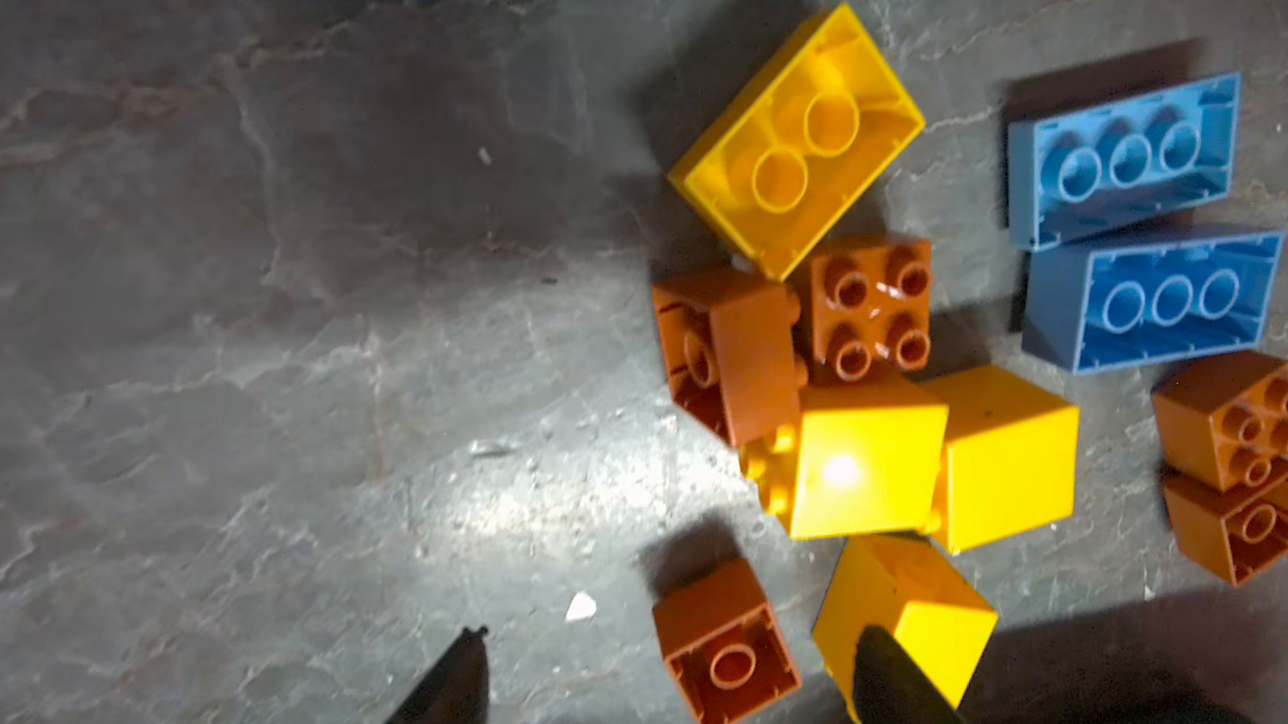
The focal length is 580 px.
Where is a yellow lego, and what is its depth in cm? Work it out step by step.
Position in the image: (824, 117)
Opposite edges: (718, 233), (881, 55)
Span in the image = √((881 - 718)² + (233 - 55)²) = 241 px
Actual span ≈ 5.0 cm
Depth = focal length · actual span / span in the image = 580 · 5.0 / 241 = 12.0 cm
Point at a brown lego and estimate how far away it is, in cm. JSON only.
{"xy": [726, 654], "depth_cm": 16.6}
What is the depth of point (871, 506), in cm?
14.6
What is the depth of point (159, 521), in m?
0.141
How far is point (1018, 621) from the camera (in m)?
0.213
